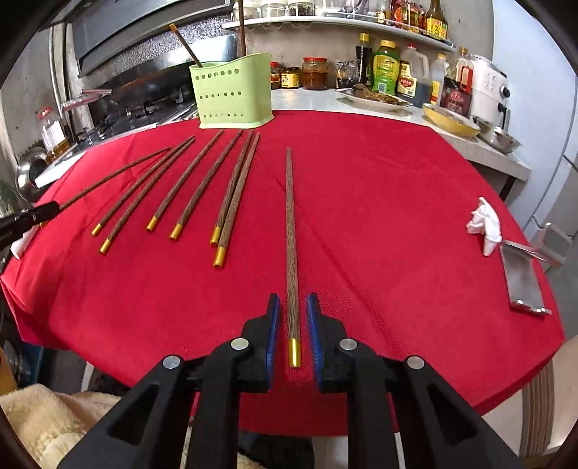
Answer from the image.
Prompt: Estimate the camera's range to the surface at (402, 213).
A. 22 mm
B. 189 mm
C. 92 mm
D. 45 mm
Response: B.

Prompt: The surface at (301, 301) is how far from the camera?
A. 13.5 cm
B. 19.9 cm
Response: A.

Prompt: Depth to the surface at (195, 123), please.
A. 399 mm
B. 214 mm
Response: A.

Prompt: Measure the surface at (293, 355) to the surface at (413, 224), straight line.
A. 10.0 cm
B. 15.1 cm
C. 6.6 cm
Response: B.

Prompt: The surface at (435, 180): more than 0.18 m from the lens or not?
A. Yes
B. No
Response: A.

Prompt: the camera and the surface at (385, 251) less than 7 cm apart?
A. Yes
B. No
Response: B.

